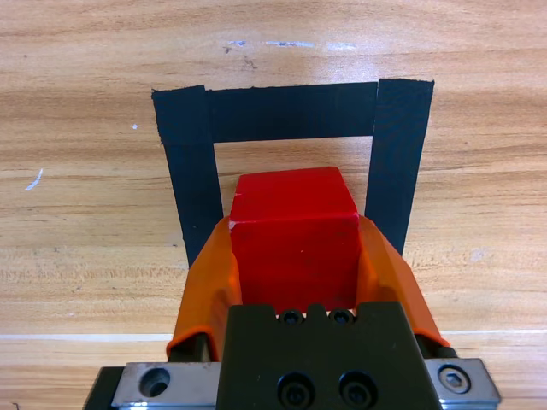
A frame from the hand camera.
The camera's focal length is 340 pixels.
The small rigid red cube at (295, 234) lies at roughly 0.107 m from the camera.
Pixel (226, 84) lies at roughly 0.122 m from the camera.
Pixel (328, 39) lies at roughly 0.114 m from the camera.
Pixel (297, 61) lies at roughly 0.118 m from the camera.
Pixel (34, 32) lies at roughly 0.115 m from the camera.
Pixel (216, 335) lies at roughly 0.089 m from the camera.
